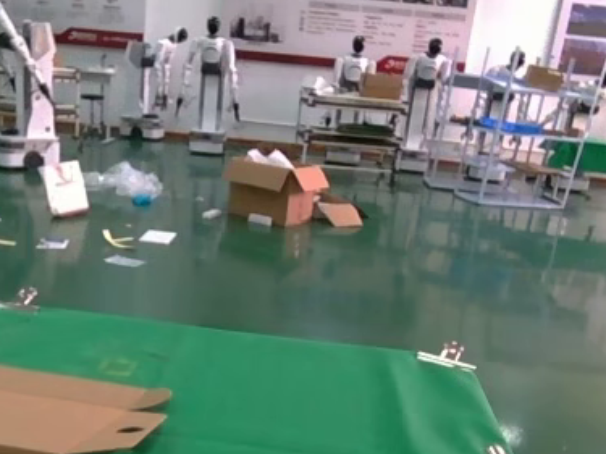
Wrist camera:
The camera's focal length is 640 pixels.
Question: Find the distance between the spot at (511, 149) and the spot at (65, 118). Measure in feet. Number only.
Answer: 15

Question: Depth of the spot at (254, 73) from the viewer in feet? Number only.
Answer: 21

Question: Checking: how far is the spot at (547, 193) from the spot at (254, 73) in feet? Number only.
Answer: 10

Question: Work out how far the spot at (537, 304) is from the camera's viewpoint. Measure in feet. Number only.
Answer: 12

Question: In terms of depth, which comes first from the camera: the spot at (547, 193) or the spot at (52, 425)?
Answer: spot at (52, 425)

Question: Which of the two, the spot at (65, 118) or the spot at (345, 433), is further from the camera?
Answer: spot at (65, 118)

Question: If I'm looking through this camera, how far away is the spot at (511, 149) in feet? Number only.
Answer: 21

